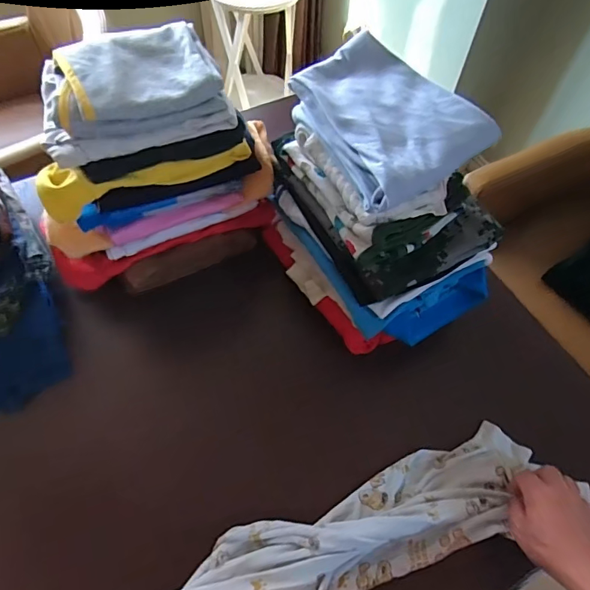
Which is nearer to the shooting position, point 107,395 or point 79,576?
point 79,576

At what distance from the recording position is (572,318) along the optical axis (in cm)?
116.9

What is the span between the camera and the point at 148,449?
0.872m

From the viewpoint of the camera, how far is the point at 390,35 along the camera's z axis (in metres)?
1.788

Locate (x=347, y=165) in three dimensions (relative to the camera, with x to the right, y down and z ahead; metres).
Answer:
(0.061, -0.151, 0.535)

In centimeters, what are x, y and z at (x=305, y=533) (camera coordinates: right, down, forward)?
(1.3, 29.5, 56.5)

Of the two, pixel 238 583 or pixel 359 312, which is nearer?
pixel 238 583

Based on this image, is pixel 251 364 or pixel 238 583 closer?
pixel 238 583

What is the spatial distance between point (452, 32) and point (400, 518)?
1.563 meters

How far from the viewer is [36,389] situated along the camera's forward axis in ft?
2.345

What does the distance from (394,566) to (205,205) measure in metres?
0.556

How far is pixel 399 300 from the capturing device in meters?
0.614

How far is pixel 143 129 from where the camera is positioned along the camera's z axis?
0.566 meters

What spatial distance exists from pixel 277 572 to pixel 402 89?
1.993 ft

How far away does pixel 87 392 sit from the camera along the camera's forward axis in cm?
83.5

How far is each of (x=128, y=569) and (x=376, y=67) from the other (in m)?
0.869

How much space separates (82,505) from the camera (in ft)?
2.544

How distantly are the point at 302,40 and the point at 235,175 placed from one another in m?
1.839

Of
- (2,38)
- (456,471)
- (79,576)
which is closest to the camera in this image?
(456,471)

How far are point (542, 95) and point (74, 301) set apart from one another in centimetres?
182.5

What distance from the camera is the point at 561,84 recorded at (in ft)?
5.556

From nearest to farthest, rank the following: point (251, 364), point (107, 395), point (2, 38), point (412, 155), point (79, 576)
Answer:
point (412, 155), point (79, 576), point (107, 395), point (251, 364), point (2, 38)

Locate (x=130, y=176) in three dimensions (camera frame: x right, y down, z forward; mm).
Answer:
(-216, -156, 601)
